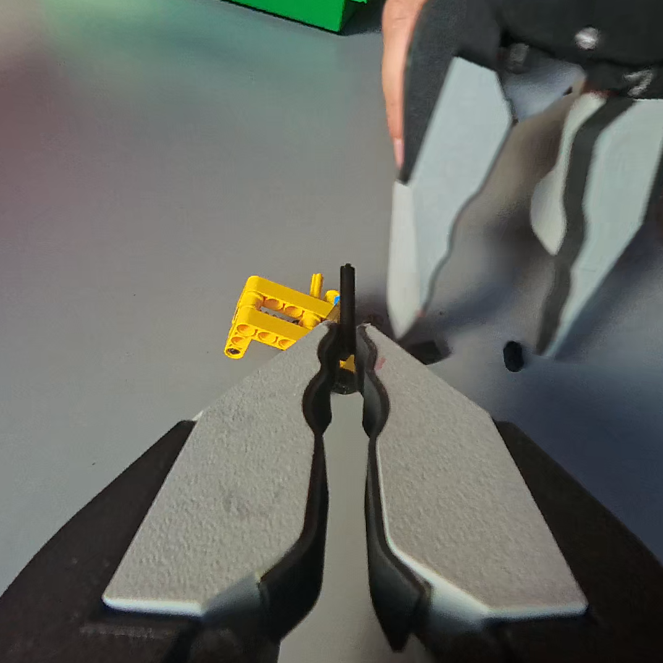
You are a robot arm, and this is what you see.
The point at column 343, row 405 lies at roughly 20.8 cm from the camera.
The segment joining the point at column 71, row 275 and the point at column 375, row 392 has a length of 18.4 cm.
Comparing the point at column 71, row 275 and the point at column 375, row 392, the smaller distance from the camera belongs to the point at column 375, row 392.
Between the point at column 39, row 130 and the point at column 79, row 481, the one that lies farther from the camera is the point at column 39, row 130.
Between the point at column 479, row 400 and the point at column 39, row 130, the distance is 27.8 cm.
